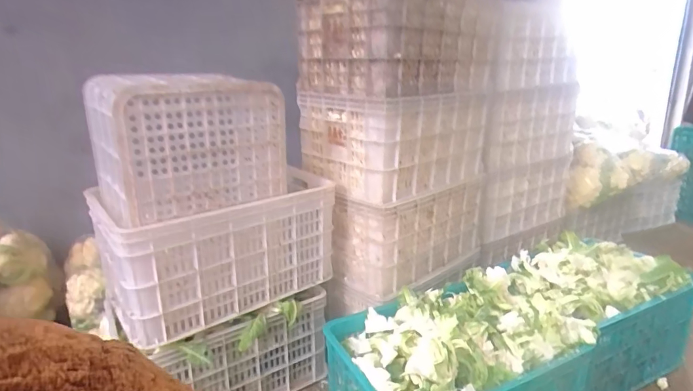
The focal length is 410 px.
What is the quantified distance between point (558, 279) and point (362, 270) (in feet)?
1.73

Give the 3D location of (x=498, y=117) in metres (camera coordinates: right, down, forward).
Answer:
(0.495, -0.254, 1.348)

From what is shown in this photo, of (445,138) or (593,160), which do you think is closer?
(445,138)

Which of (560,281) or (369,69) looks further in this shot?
(560,281)

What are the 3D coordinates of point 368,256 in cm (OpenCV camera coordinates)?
(5.8, 16.2, 109.4)

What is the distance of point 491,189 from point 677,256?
1.17 m

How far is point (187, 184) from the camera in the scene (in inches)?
32.93

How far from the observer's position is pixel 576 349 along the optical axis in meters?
0.87

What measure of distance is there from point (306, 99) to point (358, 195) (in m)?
0.29

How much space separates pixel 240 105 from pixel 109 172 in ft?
1.09

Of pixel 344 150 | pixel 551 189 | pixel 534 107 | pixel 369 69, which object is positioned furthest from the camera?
pixel 551 189

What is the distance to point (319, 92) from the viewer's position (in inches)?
42.97

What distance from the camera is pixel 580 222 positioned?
1797 mm

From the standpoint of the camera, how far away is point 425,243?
1.17 metres

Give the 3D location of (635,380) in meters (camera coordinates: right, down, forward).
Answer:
(0.764, 0.490, 1.093)

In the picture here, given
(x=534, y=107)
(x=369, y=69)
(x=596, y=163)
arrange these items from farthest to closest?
(x=596, y=163), (x=534, y=107), (x=369, y=69)

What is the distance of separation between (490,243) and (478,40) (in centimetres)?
66.9

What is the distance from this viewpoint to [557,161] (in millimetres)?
1573

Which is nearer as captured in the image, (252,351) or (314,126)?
(252,351)

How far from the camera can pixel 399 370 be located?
82.7 centimetres

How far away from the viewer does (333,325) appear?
38.47 inches

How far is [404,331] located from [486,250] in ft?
2.10

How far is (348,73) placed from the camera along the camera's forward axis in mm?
1031
